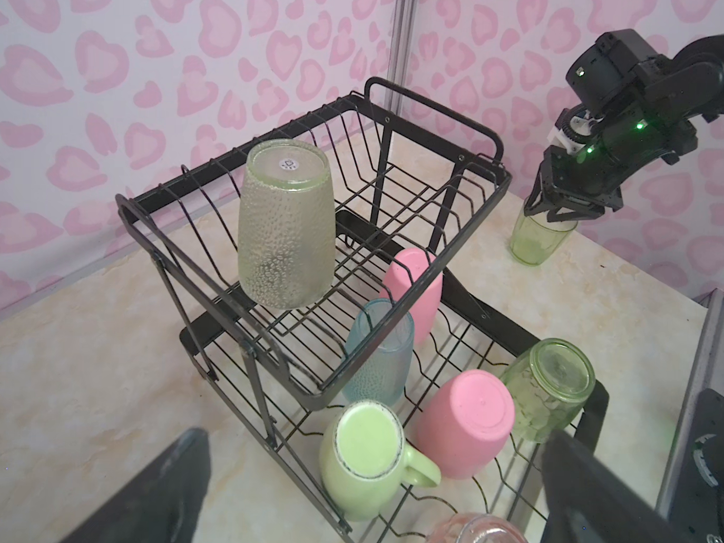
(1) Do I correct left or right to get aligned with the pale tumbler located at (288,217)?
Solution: Left!
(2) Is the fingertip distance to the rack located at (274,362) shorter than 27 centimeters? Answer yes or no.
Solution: Yes
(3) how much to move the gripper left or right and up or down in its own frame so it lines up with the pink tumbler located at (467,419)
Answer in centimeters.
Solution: The sideways and vertical offset from the gripper's axis to the pink tumbler located at (467,419) is 8.6 centimeters to the right and 17.4 centimeters down.
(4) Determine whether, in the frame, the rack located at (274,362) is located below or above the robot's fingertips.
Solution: The rack located at (274,362) appears above the robot's fingertips in the frame.
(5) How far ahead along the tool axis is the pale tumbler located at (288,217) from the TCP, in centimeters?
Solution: Around 14.8 centimeters forward.
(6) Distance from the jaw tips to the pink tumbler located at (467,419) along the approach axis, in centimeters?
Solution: The pink tumbler located at (467,419) is 14.8 centimeters ahead.
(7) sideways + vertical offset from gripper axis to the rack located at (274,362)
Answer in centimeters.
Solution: The alignment correction needed for the rack located at (274,362) in the gripper's frame is 5.2 centimeters to the left and 5.5 centimeters down.
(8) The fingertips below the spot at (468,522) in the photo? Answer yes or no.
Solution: No.
